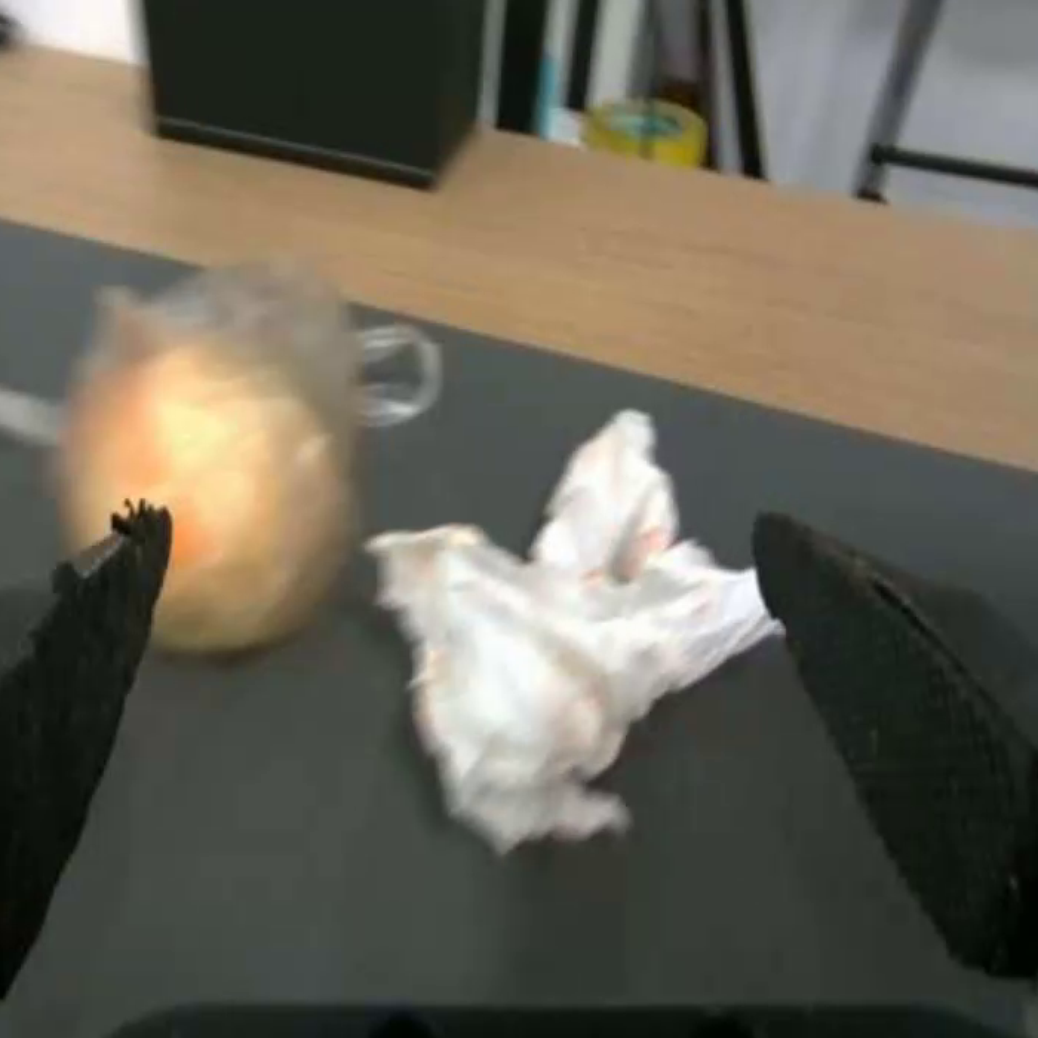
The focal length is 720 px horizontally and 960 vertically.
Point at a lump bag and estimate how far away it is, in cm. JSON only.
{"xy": [212, 461], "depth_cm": 18.2}
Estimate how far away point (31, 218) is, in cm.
36.7
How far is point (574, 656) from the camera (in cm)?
16.5
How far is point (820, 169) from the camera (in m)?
2.39
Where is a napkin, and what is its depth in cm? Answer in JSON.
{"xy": [561, 654], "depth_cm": 16.5}
